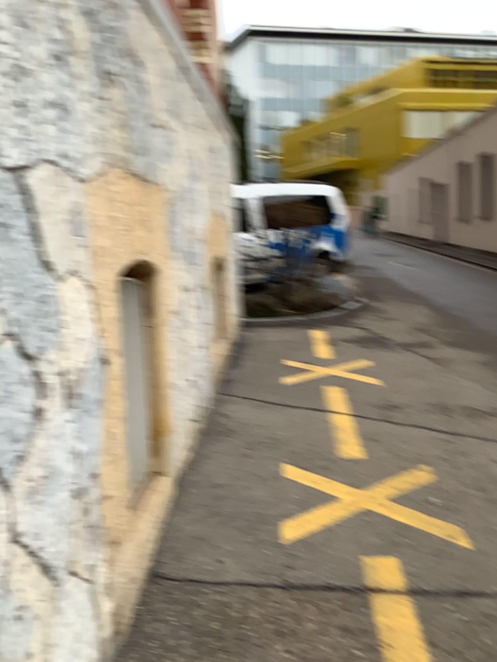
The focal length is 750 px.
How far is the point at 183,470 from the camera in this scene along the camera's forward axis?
3992mm

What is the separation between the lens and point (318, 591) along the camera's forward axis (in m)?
2.84

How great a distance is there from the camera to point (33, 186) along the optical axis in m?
1.73

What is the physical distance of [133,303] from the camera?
3.13 meters

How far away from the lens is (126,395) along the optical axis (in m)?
2.94

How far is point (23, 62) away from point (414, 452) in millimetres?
3337

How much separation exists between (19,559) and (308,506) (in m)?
2.21

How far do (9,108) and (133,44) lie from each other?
57.1 inches

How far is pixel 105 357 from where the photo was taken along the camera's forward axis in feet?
7.87

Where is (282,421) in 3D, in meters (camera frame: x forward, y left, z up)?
(4.97, -0.23, -0.59)

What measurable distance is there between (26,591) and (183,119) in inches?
118

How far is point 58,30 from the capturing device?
1919 millimetres

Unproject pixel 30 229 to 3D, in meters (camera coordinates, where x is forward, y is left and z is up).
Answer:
(1.70, 0.50, 0.23)

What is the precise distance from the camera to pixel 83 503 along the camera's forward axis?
81.1 inches

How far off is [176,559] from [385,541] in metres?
0.91

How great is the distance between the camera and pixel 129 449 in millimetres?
2889

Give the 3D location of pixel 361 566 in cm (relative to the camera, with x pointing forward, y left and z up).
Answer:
(304, -45, -95)
